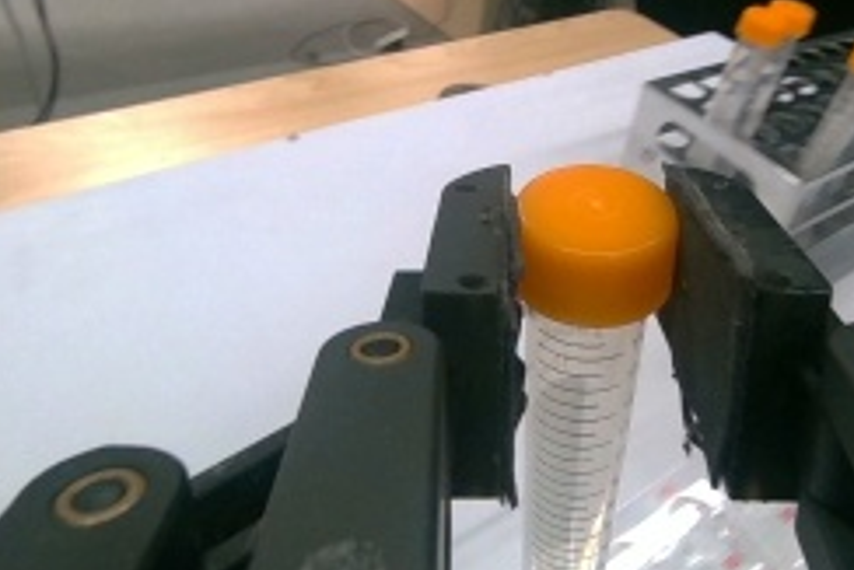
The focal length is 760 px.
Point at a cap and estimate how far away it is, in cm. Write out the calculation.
Location: (600, 243)
Edge pixels: (598, 166), (598, 326)
Apparent span = 326 − 166 = 160 px
True span ≈ 2.2 cm
Distance = focal length × true span / apparent span = 760 × 2.2 / 160 = 10.5 cm
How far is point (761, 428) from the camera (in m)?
0.08
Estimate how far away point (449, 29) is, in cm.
213.8
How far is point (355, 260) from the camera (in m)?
0.37
